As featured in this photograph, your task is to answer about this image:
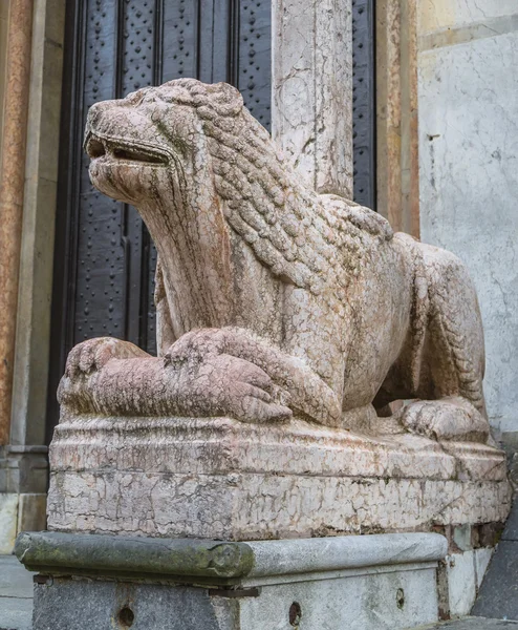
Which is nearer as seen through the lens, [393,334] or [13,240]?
[393,334]

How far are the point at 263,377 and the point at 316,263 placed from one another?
481 millimetres

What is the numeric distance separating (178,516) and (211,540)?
137 mm

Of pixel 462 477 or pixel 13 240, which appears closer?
pixel 462 477

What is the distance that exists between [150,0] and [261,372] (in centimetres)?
430

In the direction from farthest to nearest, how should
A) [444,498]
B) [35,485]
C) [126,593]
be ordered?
1. [35,485]
2. [444,498]
3. [126,593]

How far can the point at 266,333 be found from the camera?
293 centimetres

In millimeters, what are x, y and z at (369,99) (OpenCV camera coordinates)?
(600, -1170, 5176)

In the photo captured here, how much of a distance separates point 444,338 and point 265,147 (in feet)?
3.77

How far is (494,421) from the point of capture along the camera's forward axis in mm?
4340

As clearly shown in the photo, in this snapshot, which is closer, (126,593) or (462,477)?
(126,593)

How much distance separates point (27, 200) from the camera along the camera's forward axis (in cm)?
634

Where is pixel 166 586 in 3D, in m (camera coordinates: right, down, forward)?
(-0.24, 0.71, 2.49)

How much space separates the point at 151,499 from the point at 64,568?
33 centimetres

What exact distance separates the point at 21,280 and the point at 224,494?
416 cm

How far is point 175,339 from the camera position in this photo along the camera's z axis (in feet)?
10.5

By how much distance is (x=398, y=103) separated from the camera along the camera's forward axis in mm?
5160

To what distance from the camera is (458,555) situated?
3402mm

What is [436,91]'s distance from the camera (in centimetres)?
467

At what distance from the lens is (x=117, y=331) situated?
19.9ft

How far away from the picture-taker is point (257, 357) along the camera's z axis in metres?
2.79

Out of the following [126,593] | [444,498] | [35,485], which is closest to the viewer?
[126,593]

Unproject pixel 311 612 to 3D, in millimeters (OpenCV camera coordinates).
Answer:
(147, 825, 2646)
